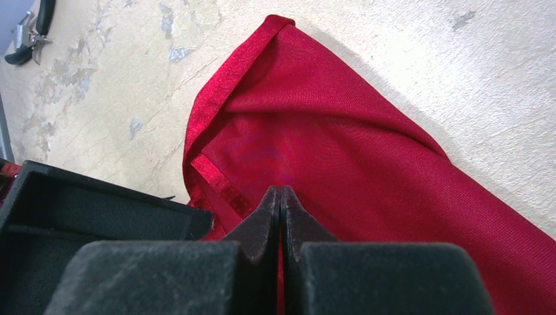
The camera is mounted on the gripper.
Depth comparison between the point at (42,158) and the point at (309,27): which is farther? the point at (42,158)
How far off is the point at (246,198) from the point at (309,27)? approximately 4.2 inches
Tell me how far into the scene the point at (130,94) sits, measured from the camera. approximately 9.7 inches
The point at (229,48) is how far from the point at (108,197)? approximately 4.9 inches
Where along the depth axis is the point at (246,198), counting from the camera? approximately 6.5 inches
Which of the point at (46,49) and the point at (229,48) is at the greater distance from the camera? the point at (46,49)
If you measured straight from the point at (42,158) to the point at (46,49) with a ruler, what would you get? approximately 5.7 inches
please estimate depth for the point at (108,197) approximately 5.0 inches
